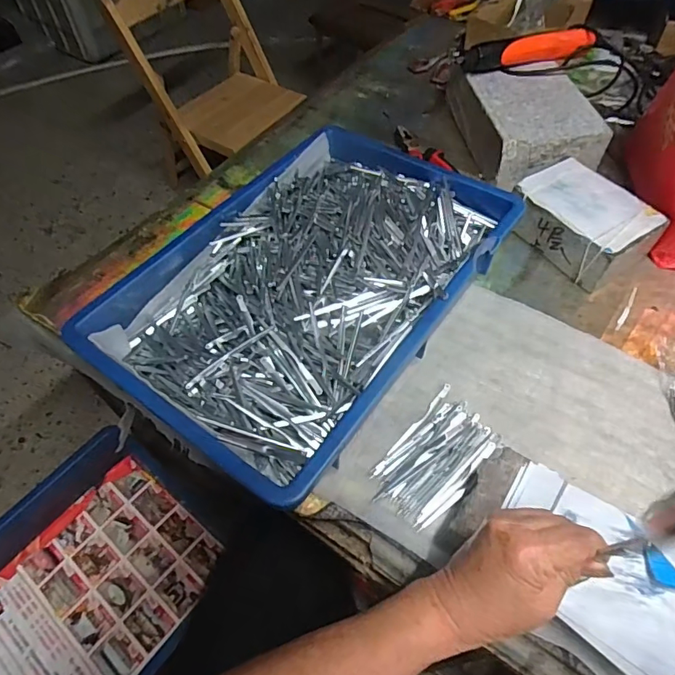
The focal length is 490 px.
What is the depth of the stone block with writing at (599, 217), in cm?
60.2
